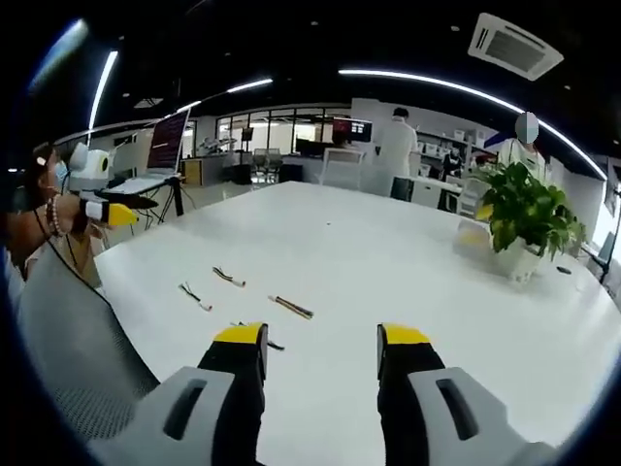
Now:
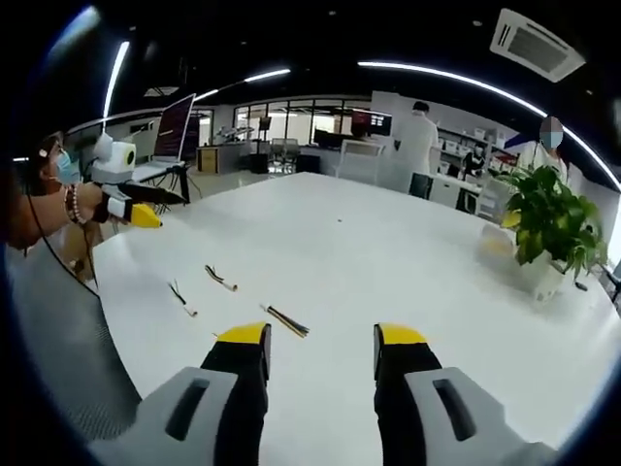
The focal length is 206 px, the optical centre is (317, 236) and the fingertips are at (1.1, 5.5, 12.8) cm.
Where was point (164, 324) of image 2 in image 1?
[180, 321]
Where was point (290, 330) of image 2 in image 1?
[297, 315]
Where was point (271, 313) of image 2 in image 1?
[279, 302]
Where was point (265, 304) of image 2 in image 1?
[273, 295]
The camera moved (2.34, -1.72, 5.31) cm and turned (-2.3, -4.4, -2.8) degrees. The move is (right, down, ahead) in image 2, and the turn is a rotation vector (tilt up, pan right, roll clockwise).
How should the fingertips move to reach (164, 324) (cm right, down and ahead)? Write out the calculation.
In image 1: (180, 321)
Lens distortion: too large to triangulate
Depth by eye ≈ 21.2 cm
Right of the camera ≈ -21.9 cm
Down from the camera ≈ 12.6 cm
Offset = (right, down, depth) - fingertips = (-21.9, 12.6, 21.2) - (1.1, 5.5, 12.8) = (-23.0, 7.1, 8.4) cm
Would the fingertips close on that exact spot? no
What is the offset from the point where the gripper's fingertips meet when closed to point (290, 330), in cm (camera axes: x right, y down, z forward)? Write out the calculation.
In image 1: (297, 315)
Lens distortion: too large to triangulate
Depth by eye ≈ 24.9 cm
Right of the camera ≈ -3.6 cm
Down from the camera ≈ 12.4 cm
Offset = (right, down, depth) - fingertips = (-3.6, 12.4, 24.9) - (1.1, 5.5, 12.8) = (-4.7, 6.9, 12.1) cm
Would the fingertips close on that exact spot? no
